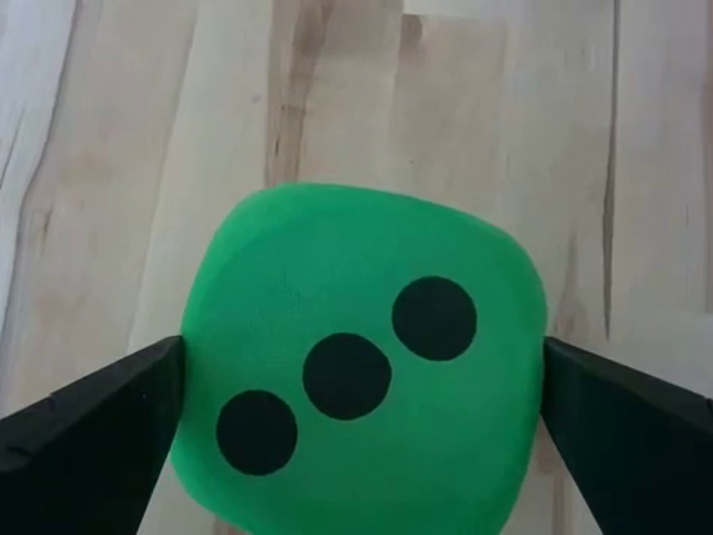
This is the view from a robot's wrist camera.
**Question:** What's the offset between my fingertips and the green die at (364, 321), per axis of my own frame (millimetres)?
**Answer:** right: 0 mm; up: 10 mm; back: 2 mm

